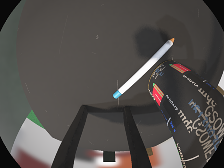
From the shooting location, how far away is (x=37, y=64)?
0.077m

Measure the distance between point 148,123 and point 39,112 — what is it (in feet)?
1.022

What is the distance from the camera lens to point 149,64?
7.8cm

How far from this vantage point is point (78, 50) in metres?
0.075

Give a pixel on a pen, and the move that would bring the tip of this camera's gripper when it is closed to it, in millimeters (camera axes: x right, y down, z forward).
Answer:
(144, 68), offset (49, -64, -41)

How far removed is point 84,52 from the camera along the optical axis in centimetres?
7.7

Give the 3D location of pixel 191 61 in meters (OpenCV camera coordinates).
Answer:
(0.143, -0.040, 0.080)

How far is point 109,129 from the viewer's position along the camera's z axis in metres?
0.168

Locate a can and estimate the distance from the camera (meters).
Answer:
(180, 110), 0.040 meters

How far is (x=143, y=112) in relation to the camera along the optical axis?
0.444 ft

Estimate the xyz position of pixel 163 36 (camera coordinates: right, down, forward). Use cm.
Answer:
(6.3, -5.8, 6.6)

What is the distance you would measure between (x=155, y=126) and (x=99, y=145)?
0.257 m

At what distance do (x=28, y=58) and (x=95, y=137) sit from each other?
26.5 cm

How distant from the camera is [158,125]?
0.593ft

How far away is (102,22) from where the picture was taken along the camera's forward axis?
0.061 meters

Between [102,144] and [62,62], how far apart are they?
339 mm
